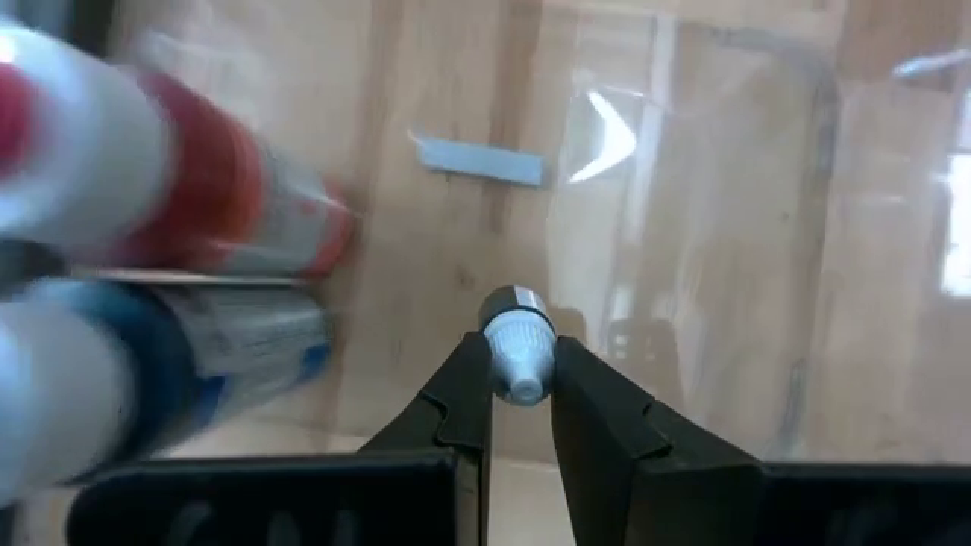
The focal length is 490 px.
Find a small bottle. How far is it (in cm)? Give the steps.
Position in the image: (140, 361)
Endpoints: (119, 284), (174, 441)
Span in pixels = sqrt((174 - 119)^2 + (441 - 284)^2) = 166 px
Actual span ≈ 2.8 cm
Distance = focal length * actual span / span in pixels = 490 * 2.8 / 166 = 8.3 cm
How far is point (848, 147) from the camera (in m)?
0.15
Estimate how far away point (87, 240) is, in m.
0.07
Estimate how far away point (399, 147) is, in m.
0.16
